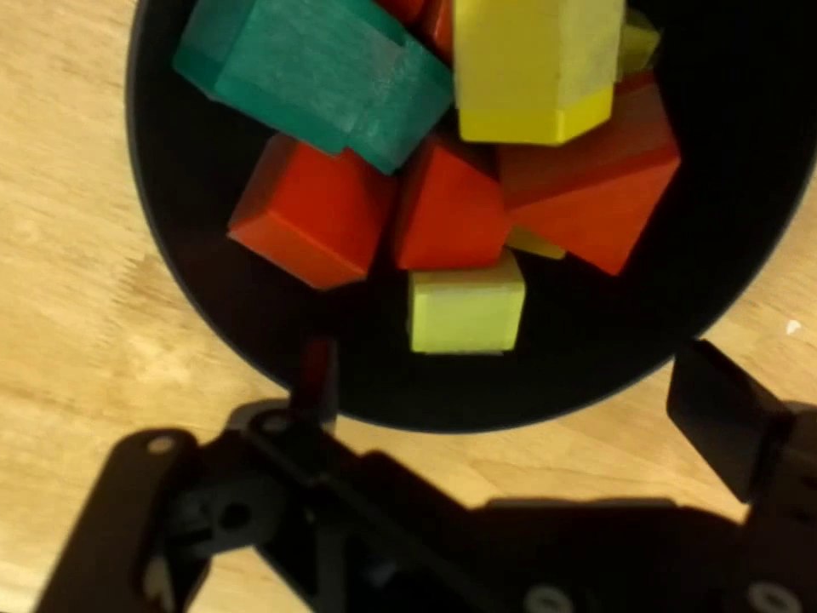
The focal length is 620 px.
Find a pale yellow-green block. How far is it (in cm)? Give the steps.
Pixel: (467, 316)
Opposite edges: (408, 301), (523, 301)
Apparent size = 523 - 408 = 115 px
Physical size ≈ 3.5 cm
Distance = focal length × physical size / apparent size = 620 × 3.5 / 115 = 18.9 cm
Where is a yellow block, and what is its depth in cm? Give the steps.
Pixel: (510, 60)
Opposite edges: (454, 73), (617, 73)
Apparent size = 617 - 454 = 163 px
Physical size ≈ 4.0 cm
Distance = focal length × physical size / apparent size = 620 × 4.0 / 163 = 15.2 cm
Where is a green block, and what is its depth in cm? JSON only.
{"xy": [318, 71], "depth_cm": 16.0}
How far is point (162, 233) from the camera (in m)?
0.154
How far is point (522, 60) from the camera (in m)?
0.144
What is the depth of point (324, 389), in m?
0.130
